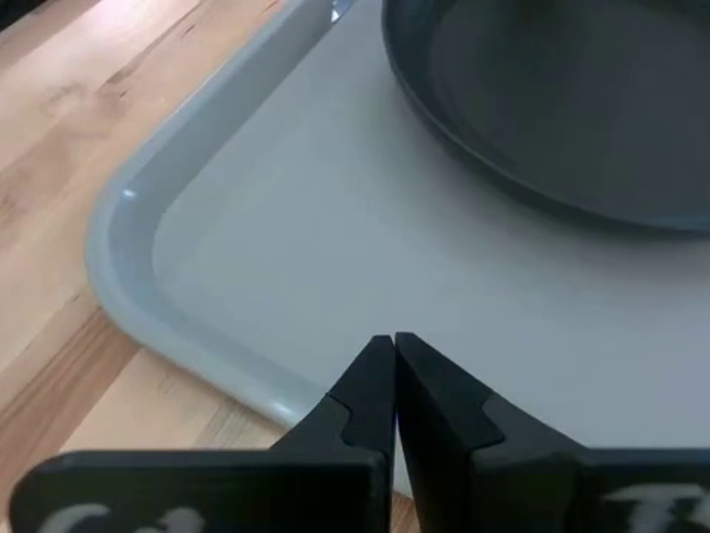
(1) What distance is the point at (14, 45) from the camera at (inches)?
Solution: 12.4
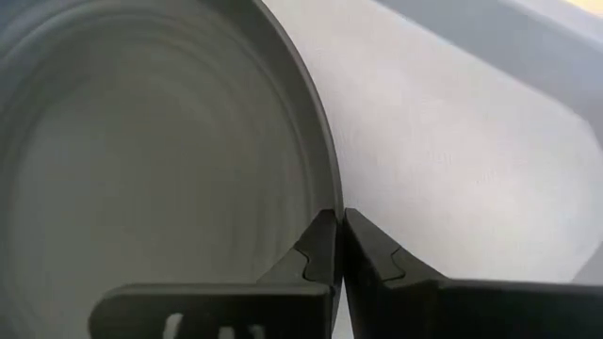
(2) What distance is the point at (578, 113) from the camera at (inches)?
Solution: 4.8
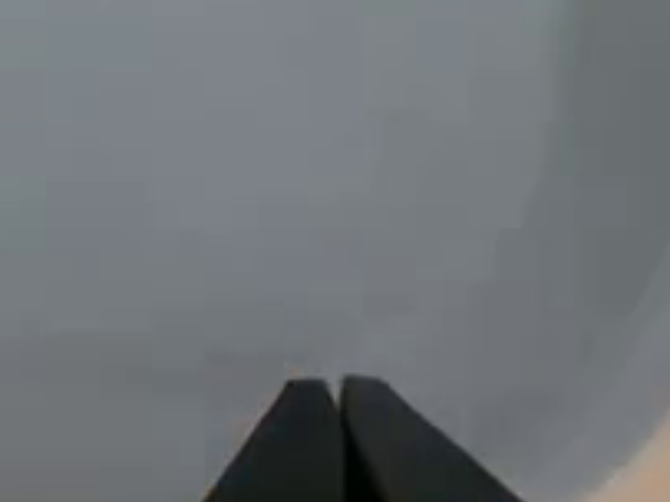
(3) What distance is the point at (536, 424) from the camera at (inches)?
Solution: 5.6
